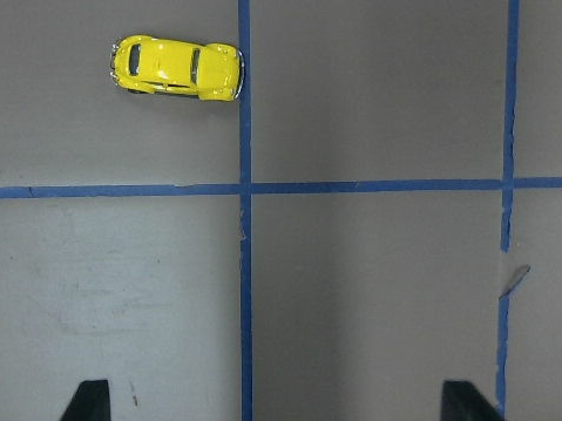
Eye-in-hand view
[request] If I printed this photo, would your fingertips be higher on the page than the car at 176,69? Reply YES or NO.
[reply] NO
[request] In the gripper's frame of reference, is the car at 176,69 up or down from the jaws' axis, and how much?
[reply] up: 13.0 cm
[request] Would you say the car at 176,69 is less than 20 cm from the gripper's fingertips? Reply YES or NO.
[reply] NO
